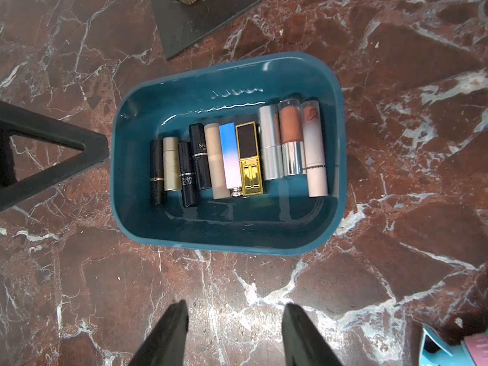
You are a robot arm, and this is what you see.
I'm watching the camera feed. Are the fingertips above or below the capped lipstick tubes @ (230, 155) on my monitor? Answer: In the frame, the fingertips are below the capped lipstick tubes @ (230, 155).
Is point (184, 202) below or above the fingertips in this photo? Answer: In the photo, point (184, 202) is above the fingertips.
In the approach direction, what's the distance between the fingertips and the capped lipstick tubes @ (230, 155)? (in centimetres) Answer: Close to 19.0 centimetres.
